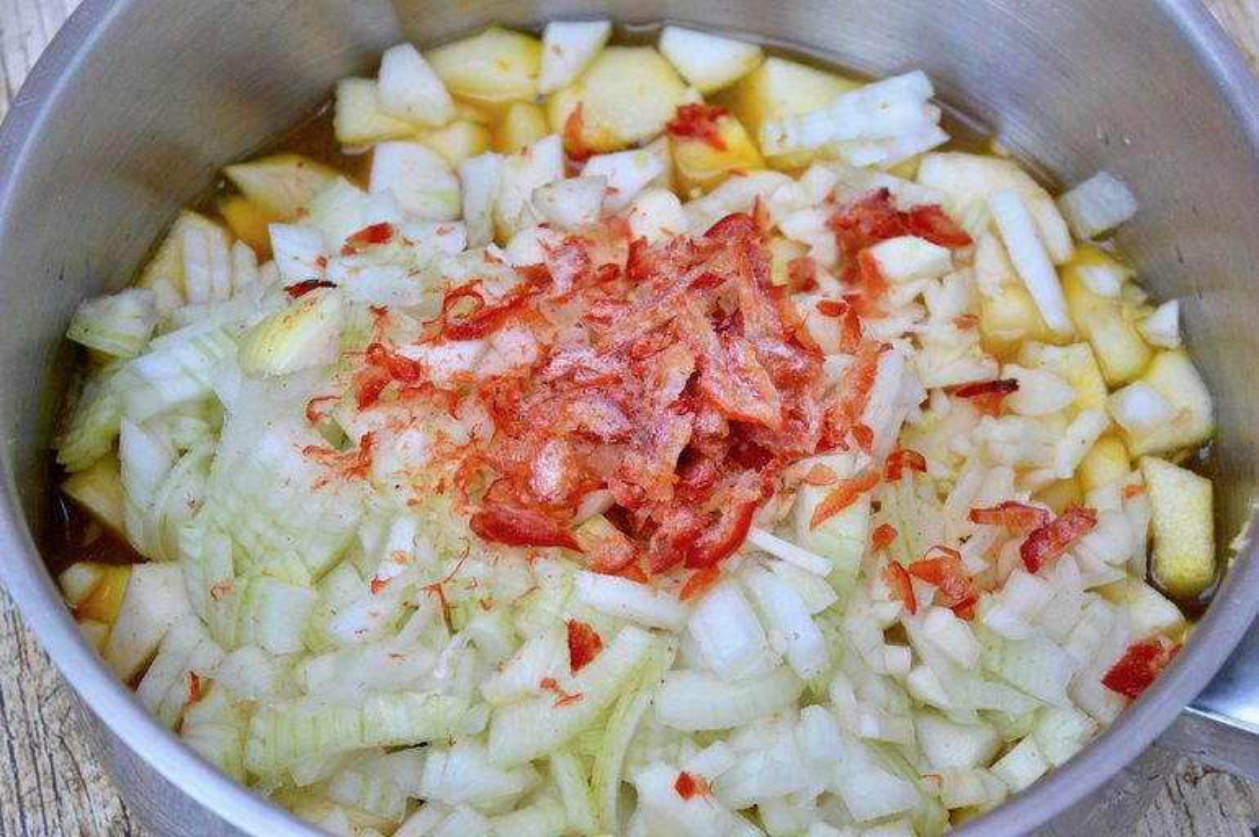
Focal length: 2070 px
(1) Give the depth of the diced onion piece at (1030, 257) relative to the camera. Use cm. Round it. Return JSON.
Solution: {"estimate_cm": 36}
(2) Need to know how much deeper point (177, 141) is than point (510, 689). Use cm. Round it. Return JSON.
Solution: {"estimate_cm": 6}
(3) What depth would a depth sensor at the camera report for the diced apple chunk at (1181, 527)? Use cm. Round it. Return JSON.
Solution: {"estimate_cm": 34}
